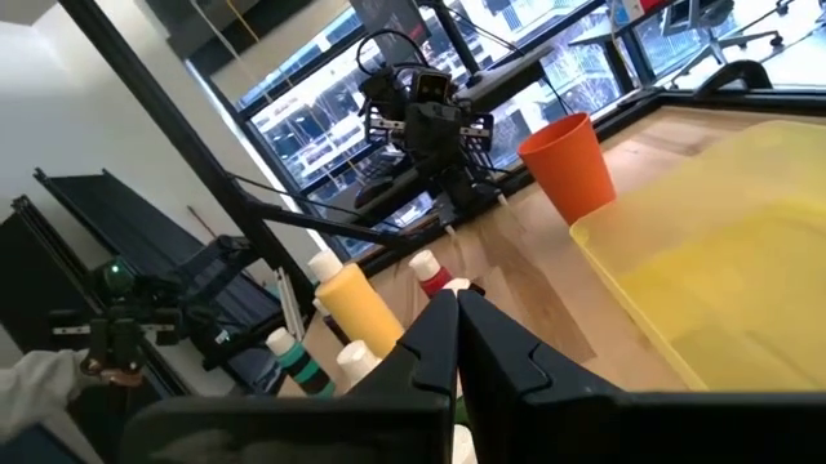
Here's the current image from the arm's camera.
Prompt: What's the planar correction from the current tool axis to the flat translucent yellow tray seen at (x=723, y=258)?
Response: right 23.4 centimeters / down 8.2 centimeters

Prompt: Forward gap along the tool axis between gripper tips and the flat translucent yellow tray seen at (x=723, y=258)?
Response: approx. 21.3 centimeters

